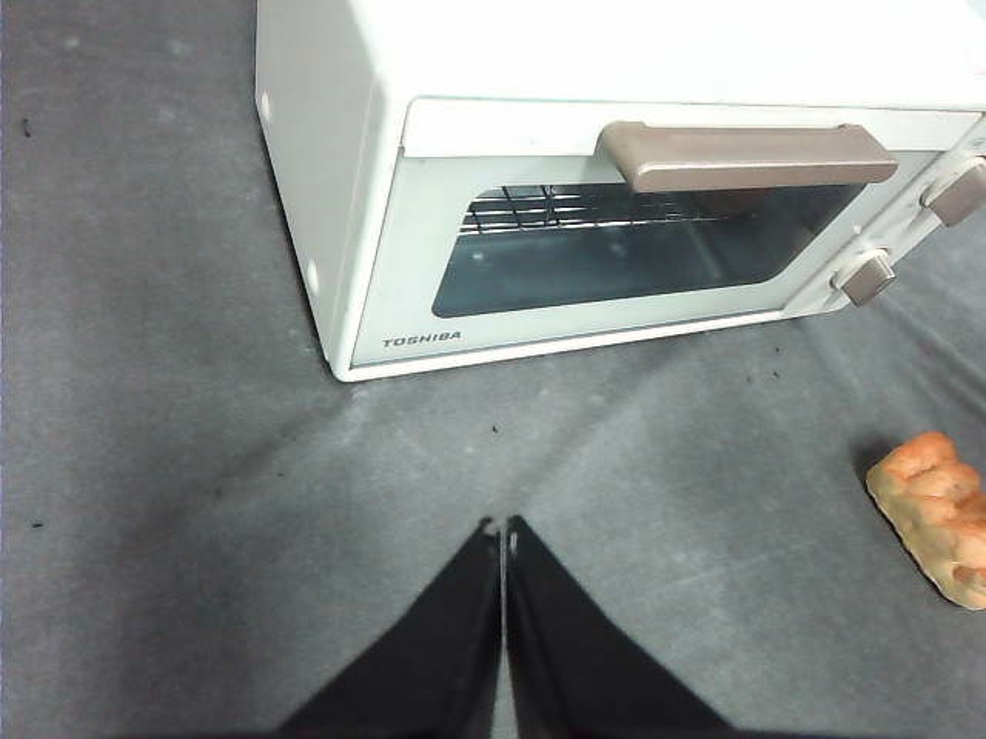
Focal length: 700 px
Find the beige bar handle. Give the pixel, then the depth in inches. (747, 156), 10.5 in
